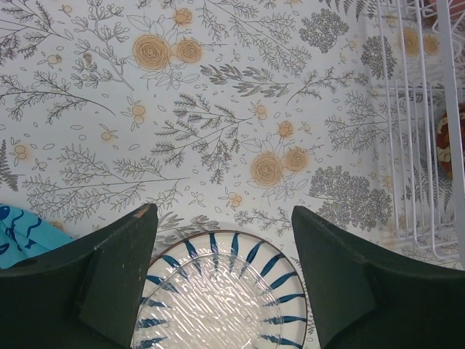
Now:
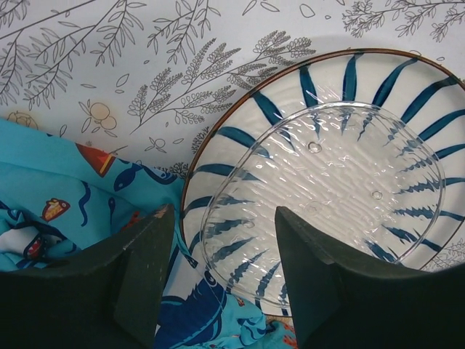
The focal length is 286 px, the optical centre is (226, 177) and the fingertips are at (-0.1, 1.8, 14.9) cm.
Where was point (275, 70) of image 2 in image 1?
[198, 232]
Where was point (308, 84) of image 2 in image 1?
[213, 242]
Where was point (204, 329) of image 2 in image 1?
out of view
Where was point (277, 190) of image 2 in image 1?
[187, 302]
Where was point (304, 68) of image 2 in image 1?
[212, 234]
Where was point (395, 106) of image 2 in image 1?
[257, 265]
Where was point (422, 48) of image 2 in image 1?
[272, 238]
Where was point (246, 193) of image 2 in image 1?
[168, 300]
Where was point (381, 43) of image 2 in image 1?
[252, 231]
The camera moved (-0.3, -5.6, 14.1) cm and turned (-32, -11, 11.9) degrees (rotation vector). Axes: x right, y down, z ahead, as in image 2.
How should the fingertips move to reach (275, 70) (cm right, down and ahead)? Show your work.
In image 1: (198, 232)
Lens distortion: small
Corrected for the turn = (198, 232) rotated by (32, 11, -11.9) degrees = (249, 66)
Parallax in x = 249 − 275 = -26 px
Pixels from centre = 249 − 226 = 23 px
Depth = (focal length × move right − pixels from centre × move ahead) ÷ parallax = (286 × (-0.3) − 23 × 14.1) ÷ (-26) = (-85.8 − 324.3) ÷ (-26) = -410.1 ÷ (-26) = 15.8 cm
Right of the camera = (x − centre x) × depth ÷ focal length = (275 − 226) × 15.8 ÷ 286 = 2.7 cm
Down from the camera = (y − centre y) × depth ÷ focal length = (70 − 177) × 15.8 ÷ 286 = -5.9 cm
Offset = (right, down, depth) − fingertips = (2.7, -5.9, 15.8) − (-0.1, 1.8, 14.9) = (2.8, -7.7, 0.9) cm
Is that point where the fingertips would close? no
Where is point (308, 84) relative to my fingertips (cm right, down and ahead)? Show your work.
In image 1: (213, 242)
Lens distortion: small
Corrected for the turn = (213, 242) rotated by (32, 11, -11.9) degrees = (267, 73)
Parallax in x = 267 − 308 = -41 px
Pixels from centre = 267 − 226 = 41 px
Depth = (focal length × move right − pixels from centre × move ahead) ÷ parallax = (286 × (-0.3) − 41 × 14.1) ÷ (-41) = (-85.8 − 578.1) ÷ (-41) = -663.9 ÷ (-41) = 16.2 cm
Right of the camera = (x − centre x) × depth ÷ focal length = (308 − 226) × 16.2 ÷ 286 = 4.6 cm
Down from the camera = (y − centre y) × depth ÷ focal length = (84 − 177) × 16.2 ÷ 286 = -5.3 cm
Offset = (right, down, depth) − fingertips = (4.6, -5.3, 16.2) − (-0.1, 1.8, 14.9) = (4.7, -7.1, 1.3) cm
Is that point where the fingertips would close? no
